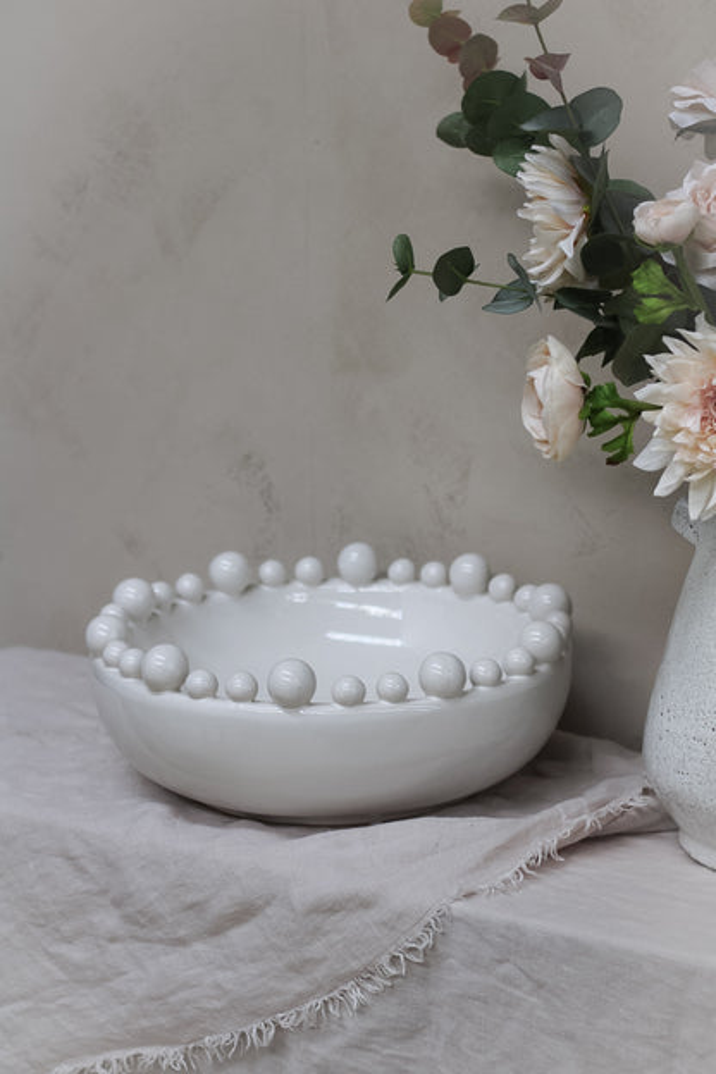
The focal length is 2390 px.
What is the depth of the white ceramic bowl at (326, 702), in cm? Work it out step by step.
Edges: (97, 702), (570, 669)
True size ≈ 29.5 cm
Size in pixels = √((570 − 97)² + (702 − 669)²) = 474 px
Depth = focal length × true size ÷ size in pixels = 2390 × 29.5 ÷ 474 = 148.7 cm
